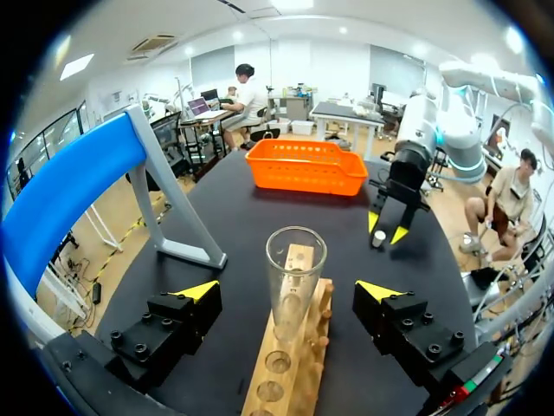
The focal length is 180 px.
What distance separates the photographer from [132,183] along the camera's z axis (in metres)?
0.202

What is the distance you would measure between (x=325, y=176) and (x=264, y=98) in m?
2.247

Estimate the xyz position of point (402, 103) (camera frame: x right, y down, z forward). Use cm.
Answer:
(311.4, -303.6, 349.7)

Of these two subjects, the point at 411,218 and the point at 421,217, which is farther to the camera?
the point at 421,217

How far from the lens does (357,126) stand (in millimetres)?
2237

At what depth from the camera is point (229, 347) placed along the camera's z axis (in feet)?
0.627

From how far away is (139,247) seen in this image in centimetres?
127.1

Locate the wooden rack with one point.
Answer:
[286,377]

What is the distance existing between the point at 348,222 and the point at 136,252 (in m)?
1.732

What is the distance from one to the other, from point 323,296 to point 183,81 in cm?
666.4

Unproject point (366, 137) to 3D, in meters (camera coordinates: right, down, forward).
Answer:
(1.745, -1.718, 3.443)

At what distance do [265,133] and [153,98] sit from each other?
1.829m

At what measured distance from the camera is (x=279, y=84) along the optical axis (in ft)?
13.180

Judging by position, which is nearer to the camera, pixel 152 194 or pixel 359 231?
pixel 359 231

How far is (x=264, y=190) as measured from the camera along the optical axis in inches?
18.26

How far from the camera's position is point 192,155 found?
2.078 m

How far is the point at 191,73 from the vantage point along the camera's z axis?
402.7 centimetres

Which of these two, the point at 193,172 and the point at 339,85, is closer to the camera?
the point at 193,172
